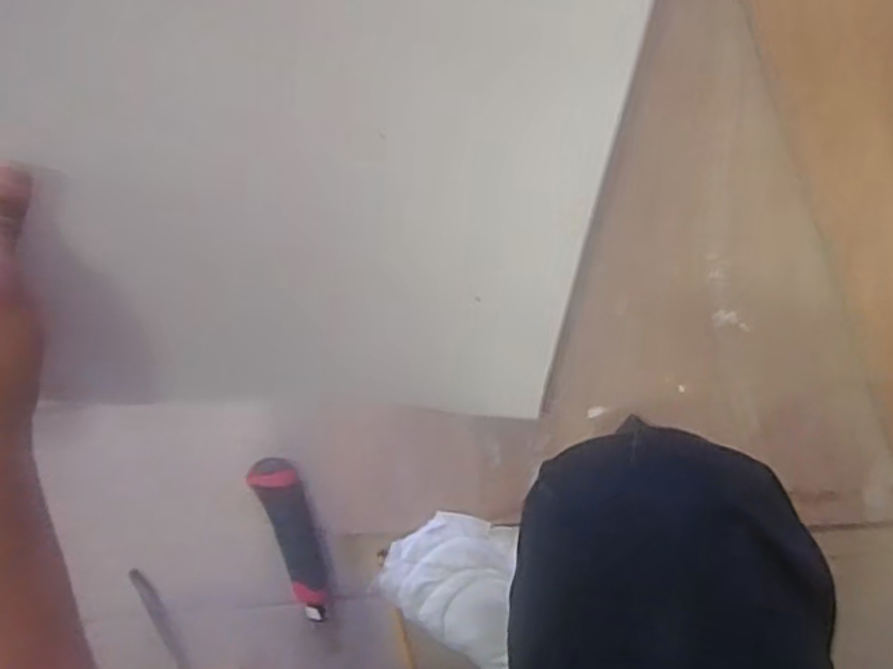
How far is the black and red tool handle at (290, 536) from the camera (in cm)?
71.2
